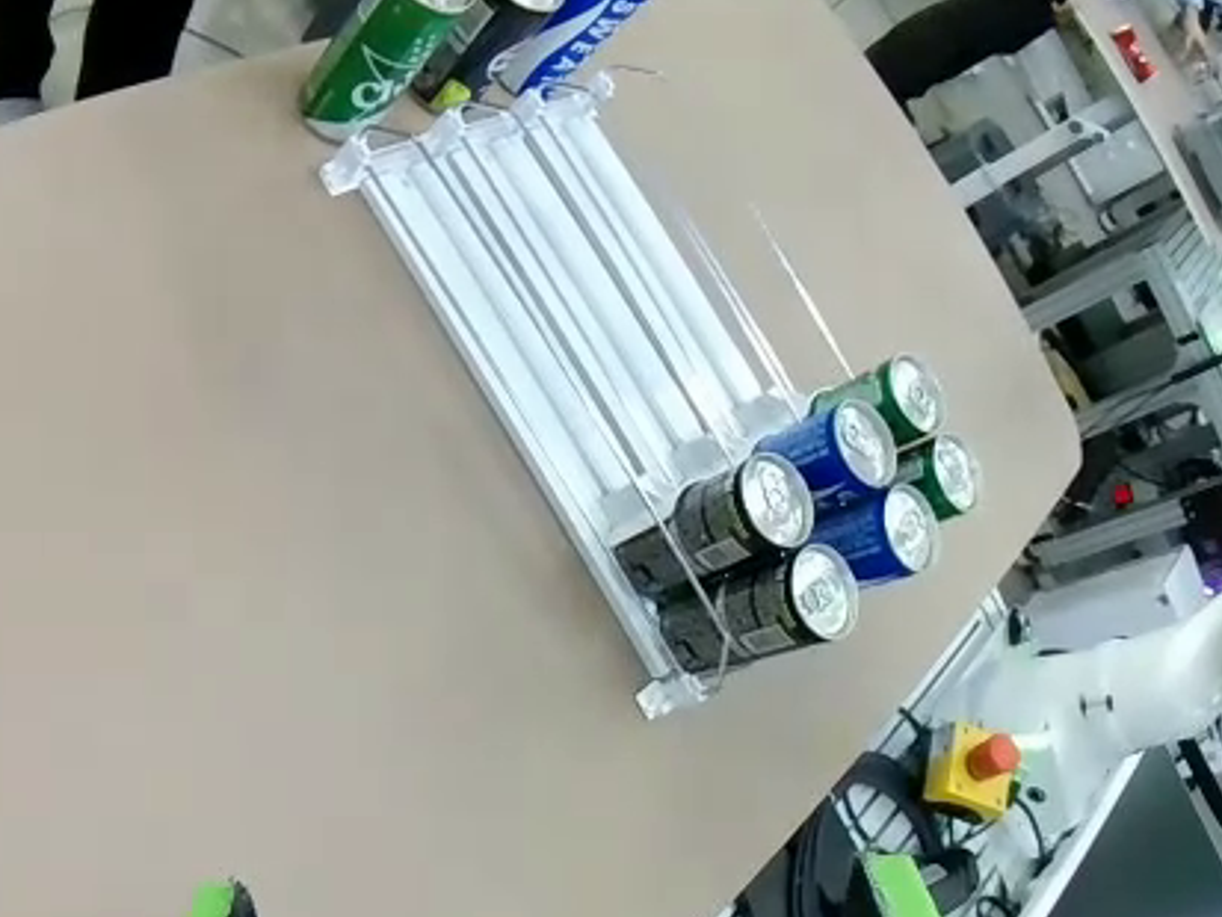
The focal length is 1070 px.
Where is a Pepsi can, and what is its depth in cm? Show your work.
Pixel: (841, 448)
Edges: (811, 414), (853, 499)
Size in the image = √((853 − 811)² + (499 − 414)²) = 95 px
Actual size ≈ 5.3 cm
Depth = focal length × actual size / size in the image = 1070 × 5.3 / 95 = 59.7 cm
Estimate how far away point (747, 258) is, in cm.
78.1
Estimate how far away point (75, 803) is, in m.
0.455
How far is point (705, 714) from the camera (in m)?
0.652
